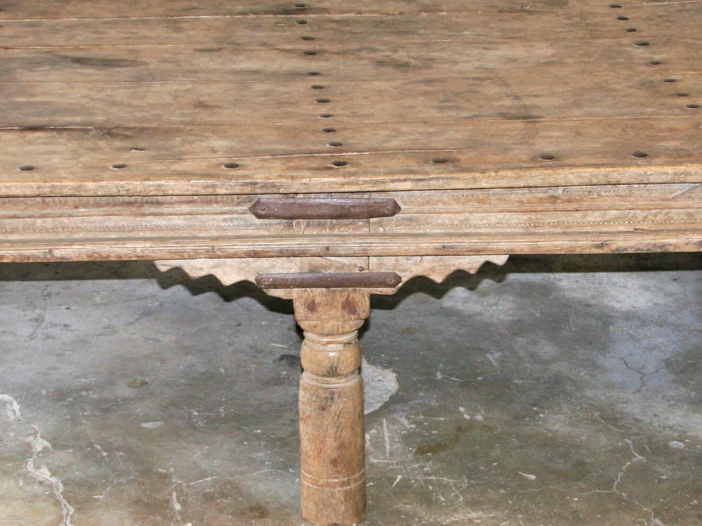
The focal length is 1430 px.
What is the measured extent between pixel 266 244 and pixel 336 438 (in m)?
0.46

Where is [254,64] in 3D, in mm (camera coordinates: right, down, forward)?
(-232, -477, 3428)

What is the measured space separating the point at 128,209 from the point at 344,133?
0.49 m

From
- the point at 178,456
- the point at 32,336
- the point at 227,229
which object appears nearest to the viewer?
the point at 227,229

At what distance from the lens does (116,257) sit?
9.23 ft

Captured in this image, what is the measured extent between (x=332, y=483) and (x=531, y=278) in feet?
5.25

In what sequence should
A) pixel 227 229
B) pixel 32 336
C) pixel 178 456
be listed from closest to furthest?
pixel 227 229
pixel 178 456
pixel 32 336

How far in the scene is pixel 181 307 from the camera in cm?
425

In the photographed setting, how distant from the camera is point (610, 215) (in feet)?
9.32

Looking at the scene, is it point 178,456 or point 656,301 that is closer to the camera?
point 178,456

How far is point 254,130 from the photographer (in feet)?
9.88

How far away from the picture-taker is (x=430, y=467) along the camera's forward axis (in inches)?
131

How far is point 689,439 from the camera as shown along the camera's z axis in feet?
11.3

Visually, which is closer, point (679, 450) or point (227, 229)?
point (227, 229)

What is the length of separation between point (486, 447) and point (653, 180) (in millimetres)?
928

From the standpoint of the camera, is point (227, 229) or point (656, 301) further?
point (656, 301)

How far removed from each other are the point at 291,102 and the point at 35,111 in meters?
0.56

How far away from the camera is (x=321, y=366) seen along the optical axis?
2.94 m

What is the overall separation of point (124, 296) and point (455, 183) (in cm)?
184

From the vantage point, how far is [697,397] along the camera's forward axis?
145 inches

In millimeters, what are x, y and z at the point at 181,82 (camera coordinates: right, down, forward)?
(-394, -420, 3319)

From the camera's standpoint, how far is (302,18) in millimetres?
3735

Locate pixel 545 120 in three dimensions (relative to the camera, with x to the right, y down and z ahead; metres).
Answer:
(0.41, -0.30, 3.05)
